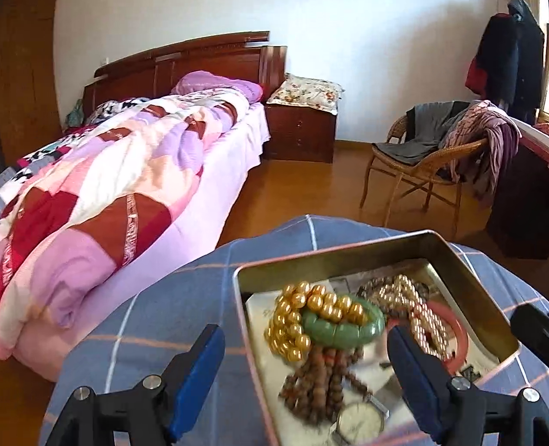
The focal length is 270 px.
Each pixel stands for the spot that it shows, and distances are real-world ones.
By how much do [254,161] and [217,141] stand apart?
47.0 centimetres

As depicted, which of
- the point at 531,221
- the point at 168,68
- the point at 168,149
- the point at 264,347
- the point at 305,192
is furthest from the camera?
the point at 168,68

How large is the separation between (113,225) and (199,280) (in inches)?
12.78

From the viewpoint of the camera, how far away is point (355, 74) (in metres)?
1.933

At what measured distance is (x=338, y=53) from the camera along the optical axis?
1.856 m

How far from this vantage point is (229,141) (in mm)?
1189

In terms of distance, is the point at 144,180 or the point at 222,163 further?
the point at 222,163

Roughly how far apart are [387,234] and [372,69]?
2170mm

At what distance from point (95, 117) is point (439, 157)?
95.89 inches

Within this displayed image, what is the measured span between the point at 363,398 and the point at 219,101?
1.496 meters

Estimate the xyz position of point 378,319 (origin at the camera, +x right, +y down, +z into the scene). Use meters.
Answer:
(0.076, 0.070, 0.177)

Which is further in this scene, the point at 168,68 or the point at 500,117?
the point at 168,68

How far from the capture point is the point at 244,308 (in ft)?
0.708

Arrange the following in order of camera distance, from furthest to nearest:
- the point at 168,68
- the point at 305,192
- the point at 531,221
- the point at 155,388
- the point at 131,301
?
the point at 168,68, the point at 305,192, the point at 531,221, the point at 131,301, the point at 155,388

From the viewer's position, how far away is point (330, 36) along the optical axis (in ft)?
5.845

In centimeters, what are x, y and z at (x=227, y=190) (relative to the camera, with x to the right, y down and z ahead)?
(-20.3, -14.3, 114.2)

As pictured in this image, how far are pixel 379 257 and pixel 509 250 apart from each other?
149.0 cm

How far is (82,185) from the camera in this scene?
58.9cm

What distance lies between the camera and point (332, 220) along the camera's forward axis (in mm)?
328

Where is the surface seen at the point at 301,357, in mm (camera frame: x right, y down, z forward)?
(18, 95, 171)

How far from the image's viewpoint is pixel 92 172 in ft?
2.017

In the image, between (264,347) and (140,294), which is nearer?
(264,347)

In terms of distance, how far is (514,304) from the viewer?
0.639ft
